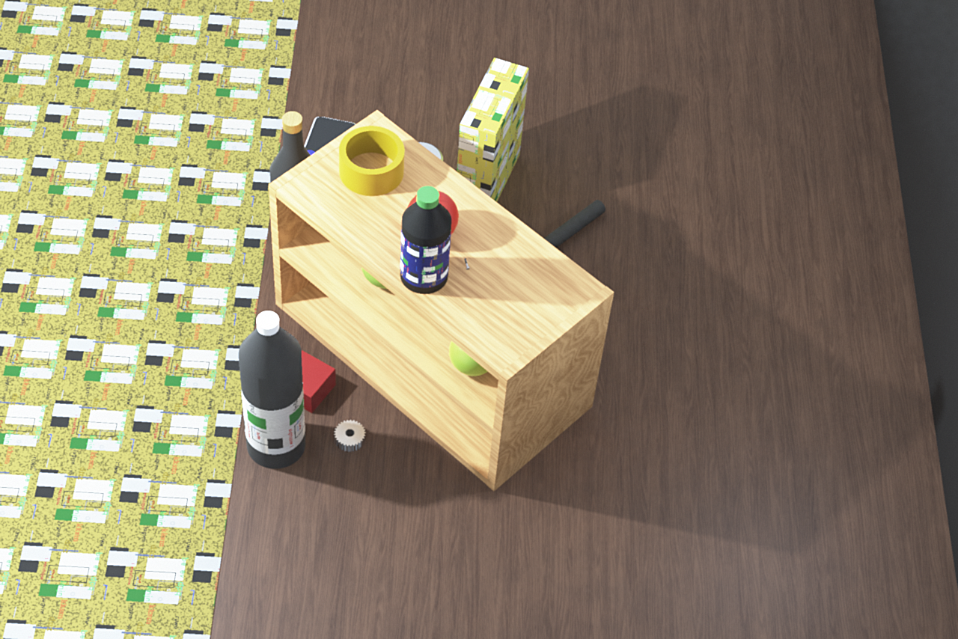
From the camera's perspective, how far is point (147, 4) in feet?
14.593

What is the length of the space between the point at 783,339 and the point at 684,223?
275 millimetres

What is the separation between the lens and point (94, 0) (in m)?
4.447

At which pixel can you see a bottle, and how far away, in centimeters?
(272, 393), 245.7 centimeters

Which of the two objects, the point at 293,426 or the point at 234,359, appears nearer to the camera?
the point at 293,426

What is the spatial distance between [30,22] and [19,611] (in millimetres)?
1643

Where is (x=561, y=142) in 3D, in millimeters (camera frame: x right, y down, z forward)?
(143, -306, 3042)

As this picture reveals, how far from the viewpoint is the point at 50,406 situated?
12.164ft

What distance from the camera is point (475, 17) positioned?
321.6 centimetres

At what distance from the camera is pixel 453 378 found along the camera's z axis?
8.352 ft

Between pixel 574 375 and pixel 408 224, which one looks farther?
pixel 574 375

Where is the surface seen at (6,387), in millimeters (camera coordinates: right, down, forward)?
(-1003, 145, 3730)

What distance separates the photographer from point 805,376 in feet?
9.087

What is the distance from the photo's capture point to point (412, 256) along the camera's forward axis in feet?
7.885

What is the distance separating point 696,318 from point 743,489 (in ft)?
1.060

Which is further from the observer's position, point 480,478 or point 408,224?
point 480,478

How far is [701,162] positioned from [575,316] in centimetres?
68.3

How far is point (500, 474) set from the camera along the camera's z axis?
2589 millimetres
